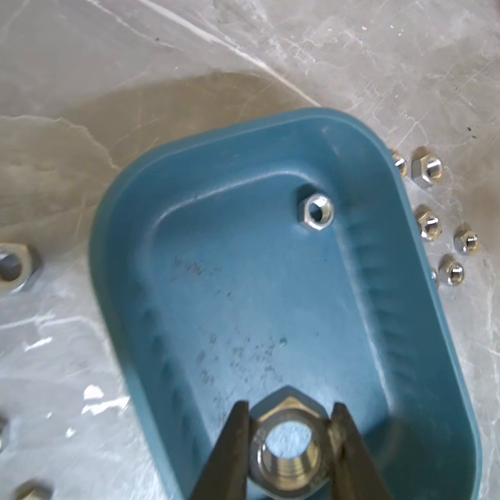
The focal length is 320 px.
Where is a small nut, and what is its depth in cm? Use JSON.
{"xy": [313, 213], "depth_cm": 22.9}
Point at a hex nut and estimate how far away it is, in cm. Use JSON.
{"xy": [271, 473], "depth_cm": 8.5}
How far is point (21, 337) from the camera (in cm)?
17.4
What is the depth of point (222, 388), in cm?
20.6
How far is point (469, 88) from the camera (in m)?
0.30
